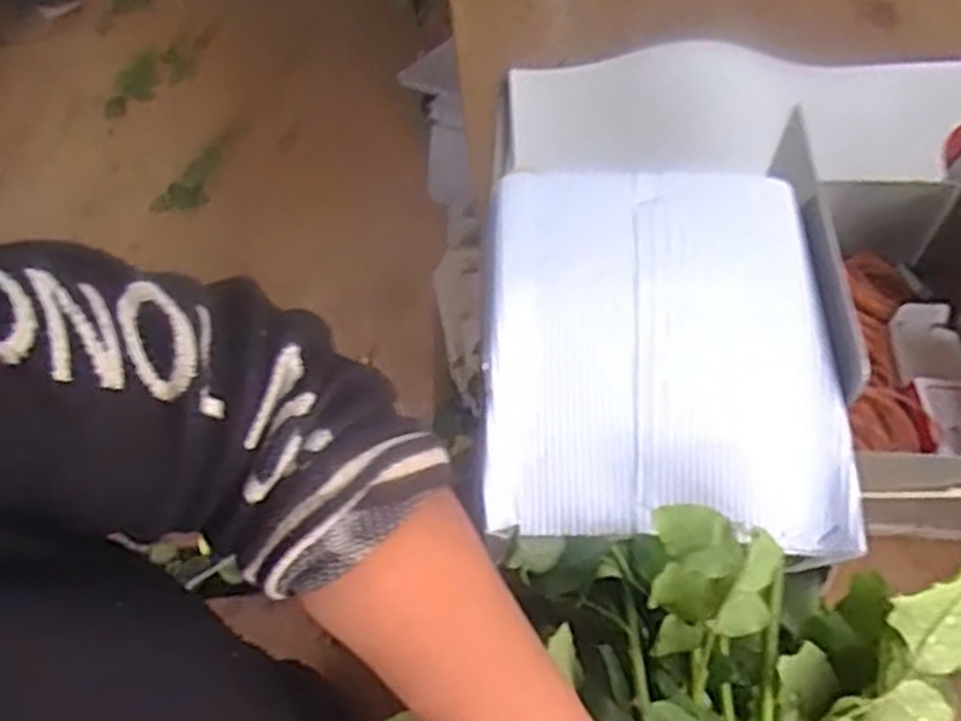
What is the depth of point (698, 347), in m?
0.429
